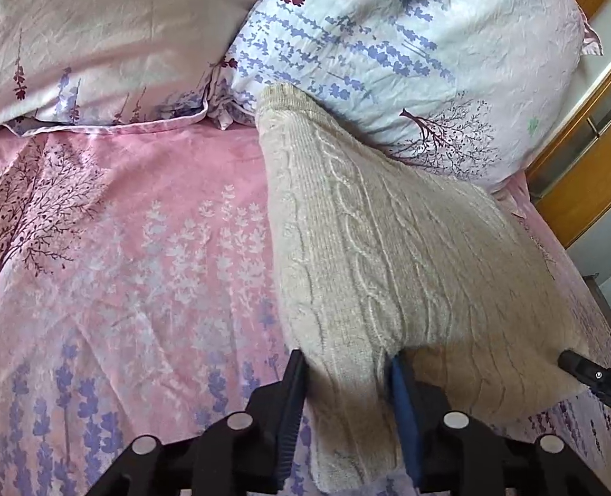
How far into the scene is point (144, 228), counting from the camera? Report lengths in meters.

0.159

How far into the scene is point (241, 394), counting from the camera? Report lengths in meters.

0.123

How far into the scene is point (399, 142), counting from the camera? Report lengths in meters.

0.284

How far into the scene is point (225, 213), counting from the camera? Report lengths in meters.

0.188

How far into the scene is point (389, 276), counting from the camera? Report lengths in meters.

0.130

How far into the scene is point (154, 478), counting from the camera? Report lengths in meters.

0.052

